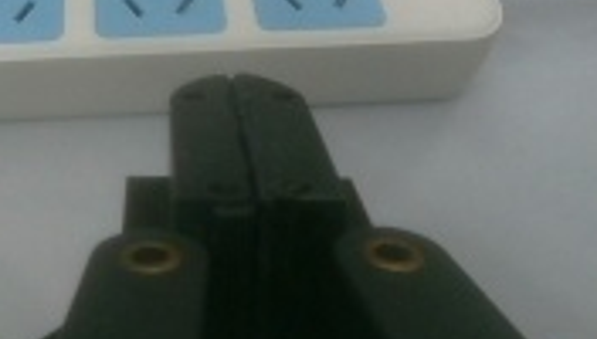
By my estimate, the spot at pixel x=259, y=293 is 8 cm from the camera.
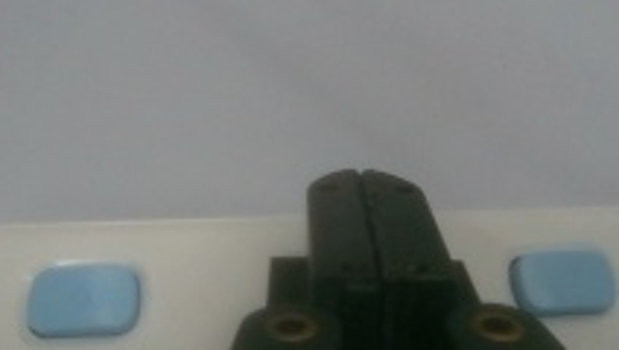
By my estimate, the spot at pixel x=51, y=202 is 15 cm from the camera.
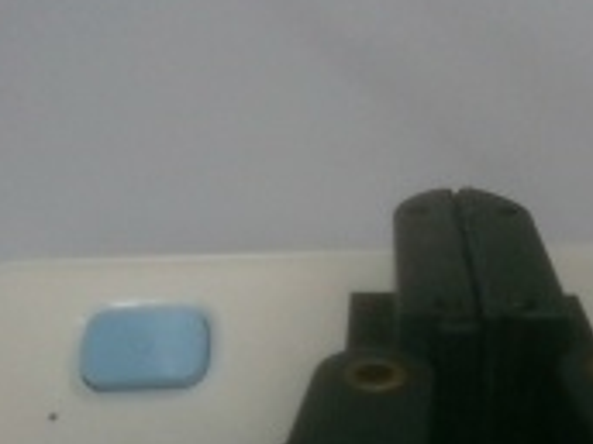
By my estimate, the spot at pixel x=591, y=15 is 18 cm from the camera.
